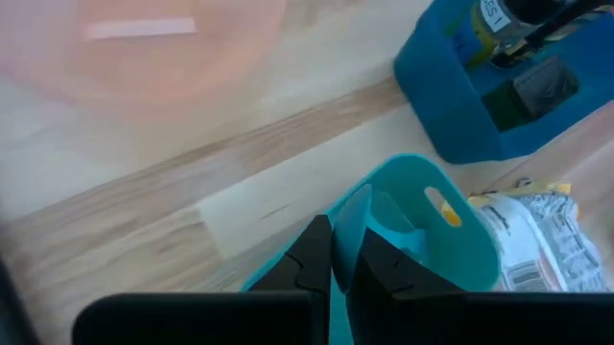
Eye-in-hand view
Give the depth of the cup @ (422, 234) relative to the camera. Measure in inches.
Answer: It's roughly 8.6 inches from the lens.
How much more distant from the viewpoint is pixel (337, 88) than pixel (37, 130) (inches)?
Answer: Close to 2.5 inches.
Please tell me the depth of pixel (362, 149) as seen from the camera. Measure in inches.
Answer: Its depth is about 9.8 inches.
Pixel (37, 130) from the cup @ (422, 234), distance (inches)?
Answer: ~10.2 inches
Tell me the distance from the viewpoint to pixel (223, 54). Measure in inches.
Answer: I'd say 9.2 inches.
